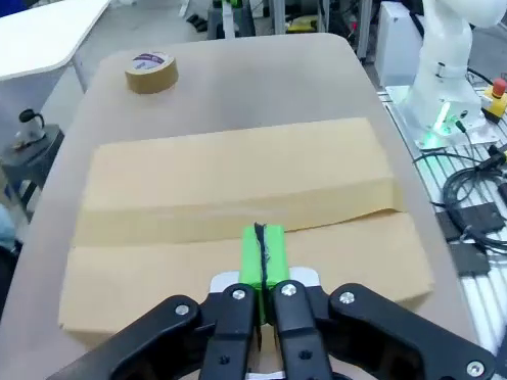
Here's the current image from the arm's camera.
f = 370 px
Tell me how wide the tape roll located at column 152, row 73 is. Measure in centimetres. approximately 10.1 cm
Depth-wise, which is further back, the box located at column 239, row 201 or the tape roll located at column 152, row 73? the tape roll
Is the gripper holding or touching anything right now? The gripper's closed green fingertips don't seem to be holding anything, though they may be touching the cardboard box beneath them.
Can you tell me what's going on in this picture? A black robot gripper with green fingertips is over a brown cardboard box with a strip of tape across it, on a table with a roll of tape, with a white robot base and cables off to the right.
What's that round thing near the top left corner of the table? A roll of brown tape
